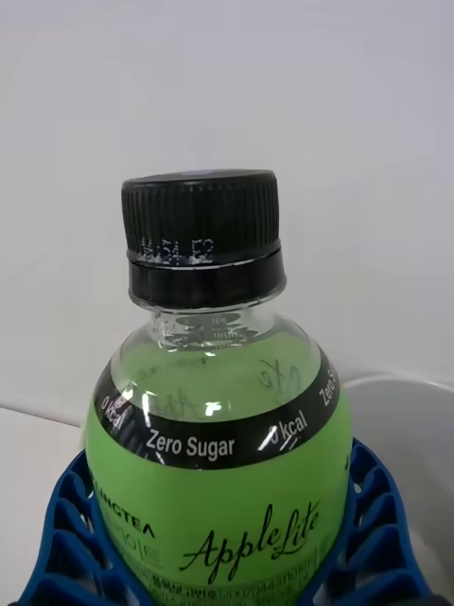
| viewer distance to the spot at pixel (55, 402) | 63 centimetres. |
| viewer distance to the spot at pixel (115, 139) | 32 centimetres. |
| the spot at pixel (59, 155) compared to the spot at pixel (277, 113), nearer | The spot at pixel (277, 113). |
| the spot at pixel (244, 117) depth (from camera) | 29 centimetres. |
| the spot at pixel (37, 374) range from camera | 59 centimetres. |
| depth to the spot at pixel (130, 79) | 30 centimetres. |
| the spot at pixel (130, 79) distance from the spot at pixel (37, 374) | 47 centimetres. |
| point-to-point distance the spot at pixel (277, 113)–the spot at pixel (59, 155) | 21 centimetres. |
